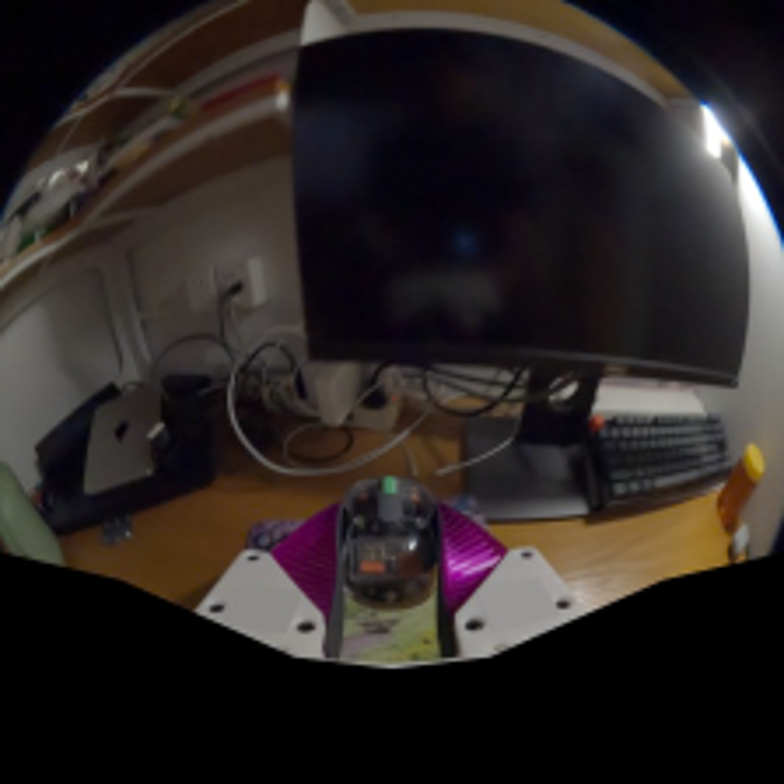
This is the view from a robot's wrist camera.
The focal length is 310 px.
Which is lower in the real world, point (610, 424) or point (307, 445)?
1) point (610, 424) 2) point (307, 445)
2
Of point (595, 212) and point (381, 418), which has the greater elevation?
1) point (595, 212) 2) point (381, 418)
1
